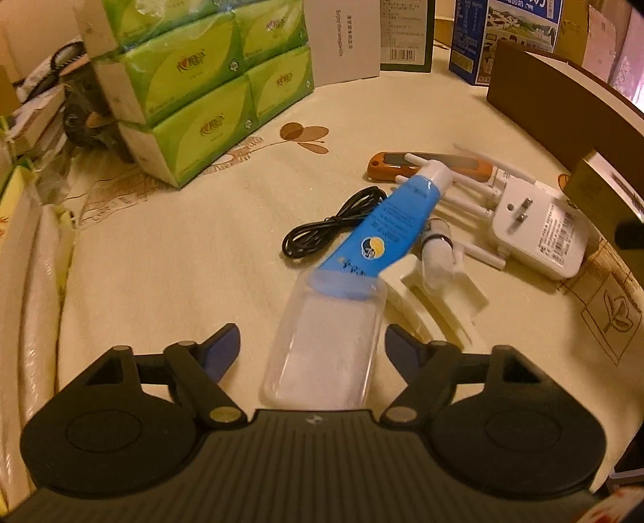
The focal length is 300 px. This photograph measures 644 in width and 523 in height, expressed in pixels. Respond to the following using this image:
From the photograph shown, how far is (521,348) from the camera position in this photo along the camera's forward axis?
0.168 m

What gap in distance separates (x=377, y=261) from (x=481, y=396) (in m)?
0.154

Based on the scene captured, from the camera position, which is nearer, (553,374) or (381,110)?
(553,374)

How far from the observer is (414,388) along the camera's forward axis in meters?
0.071

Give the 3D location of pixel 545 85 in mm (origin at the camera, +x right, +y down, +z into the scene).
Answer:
(316, -231, 266)

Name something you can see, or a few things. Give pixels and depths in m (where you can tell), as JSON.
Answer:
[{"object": "orange-handled knife", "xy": [386, 162], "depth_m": 0.268}, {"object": "black cable", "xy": [322, 233]}, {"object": "clear plastic case", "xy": [326, 345]}, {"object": "small bottle", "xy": [436, 250], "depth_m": 0.172}, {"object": "blue tube", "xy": [398, 217], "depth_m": 0.215}]

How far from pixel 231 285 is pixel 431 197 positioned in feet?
0.543

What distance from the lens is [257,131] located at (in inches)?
13.92

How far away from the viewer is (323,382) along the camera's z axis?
0.173 meters

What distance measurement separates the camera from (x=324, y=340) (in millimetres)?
190

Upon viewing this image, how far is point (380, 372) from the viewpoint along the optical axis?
17.4 centimetres

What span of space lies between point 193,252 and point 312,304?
114 mm

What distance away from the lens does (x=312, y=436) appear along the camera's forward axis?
0.054m

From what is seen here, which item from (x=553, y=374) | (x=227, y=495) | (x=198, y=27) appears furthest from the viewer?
(x=198, y=27)

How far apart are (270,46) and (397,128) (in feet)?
0.623

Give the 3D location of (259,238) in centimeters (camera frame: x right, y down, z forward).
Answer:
(-4.5, -1.4, 24.7)

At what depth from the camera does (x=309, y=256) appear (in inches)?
9.12

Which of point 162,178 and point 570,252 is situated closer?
point 570,252
